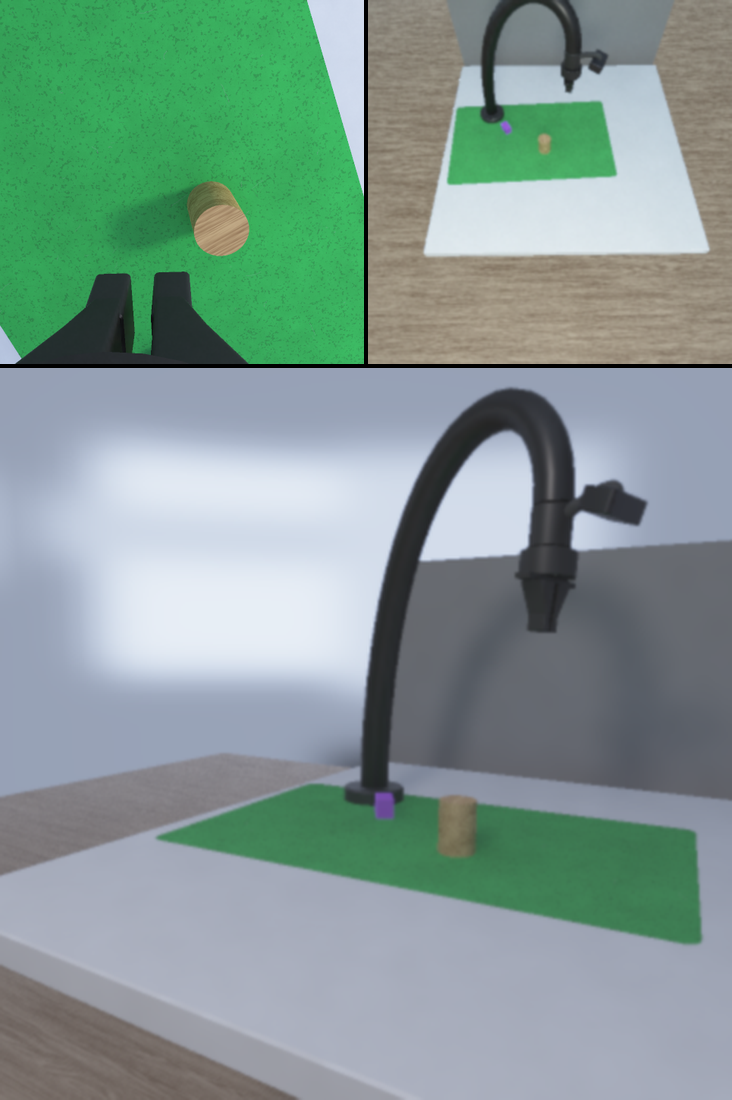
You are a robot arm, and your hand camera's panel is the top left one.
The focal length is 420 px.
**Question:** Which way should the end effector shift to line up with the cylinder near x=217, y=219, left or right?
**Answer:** Right.

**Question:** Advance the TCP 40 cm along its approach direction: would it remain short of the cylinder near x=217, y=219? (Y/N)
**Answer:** N.

